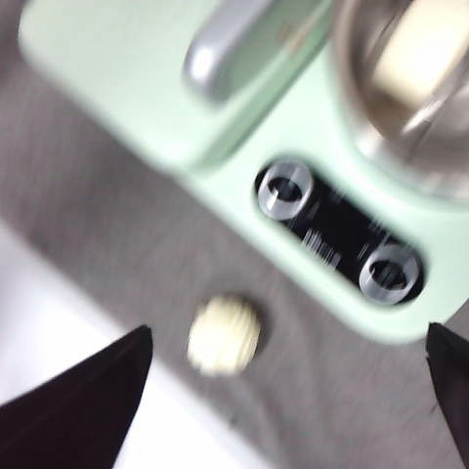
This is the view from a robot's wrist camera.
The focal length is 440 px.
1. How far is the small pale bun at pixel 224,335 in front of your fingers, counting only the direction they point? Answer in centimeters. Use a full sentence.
The approach-axis offset between the TCP and the small pale bun at pixel 224,335 is 18.3 cm.
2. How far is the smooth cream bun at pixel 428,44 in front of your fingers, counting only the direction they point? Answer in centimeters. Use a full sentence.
The approach-axis offset between the TCP and the smooth cream bun at pixel 428,44 is 14.3 cm.
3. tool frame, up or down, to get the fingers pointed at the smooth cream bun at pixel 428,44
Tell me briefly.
It's up.
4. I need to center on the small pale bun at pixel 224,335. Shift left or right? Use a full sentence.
Relative to my fingers, the small pale bun at pixel 224,335 is on my left.
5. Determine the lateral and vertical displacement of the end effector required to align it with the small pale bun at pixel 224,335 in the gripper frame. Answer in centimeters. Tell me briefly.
Go 5.0 cm to the left and 12.4 cm down.
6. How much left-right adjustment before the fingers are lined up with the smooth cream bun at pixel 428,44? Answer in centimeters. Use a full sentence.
With respect to the gripper tips, the lateral displacement of the smooth cream bun at pixel 428,44 is 7.1 cm to the right.
